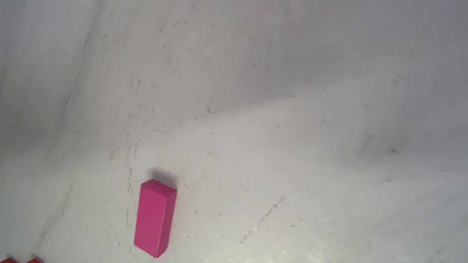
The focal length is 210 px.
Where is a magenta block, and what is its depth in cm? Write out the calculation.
Location: (158, 195)
Edges: (148, 253), (160, 182)
Apparent span = √((160 − 148)² + (253 − 182)²) = 72 px
Real span ≈ 6.2 cm
Distance from the camera = focal length × real span / apparent span = 210 × 6.2 / 72 = 18.1 cm
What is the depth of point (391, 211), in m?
0.132
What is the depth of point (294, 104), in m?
0.142
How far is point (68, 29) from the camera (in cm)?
20.7
